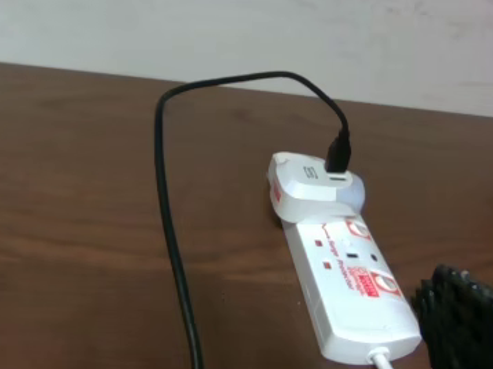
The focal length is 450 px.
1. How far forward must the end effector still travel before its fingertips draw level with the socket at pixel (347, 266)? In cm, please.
~17.5cm
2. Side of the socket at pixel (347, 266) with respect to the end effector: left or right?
Right
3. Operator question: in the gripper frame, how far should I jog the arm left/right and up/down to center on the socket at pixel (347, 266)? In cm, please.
Right: 10.7cm, down: 12.9cm
